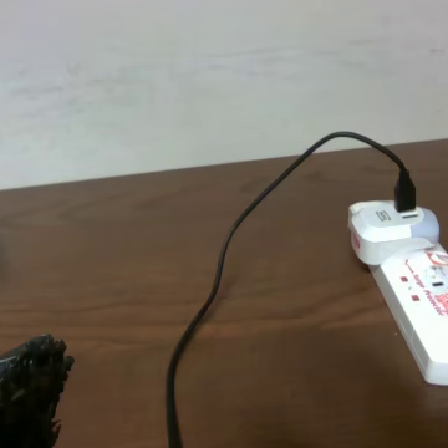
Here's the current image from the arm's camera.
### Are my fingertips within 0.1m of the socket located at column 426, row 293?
no

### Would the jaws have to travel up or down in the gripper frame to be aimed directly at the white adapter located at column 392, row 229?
Down.

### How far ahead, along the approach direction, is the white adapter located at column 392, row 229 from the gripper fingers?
225mm forward.

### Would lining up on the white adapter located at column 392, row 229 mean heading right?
yes

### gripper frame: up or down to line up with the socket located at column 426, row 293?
Down.

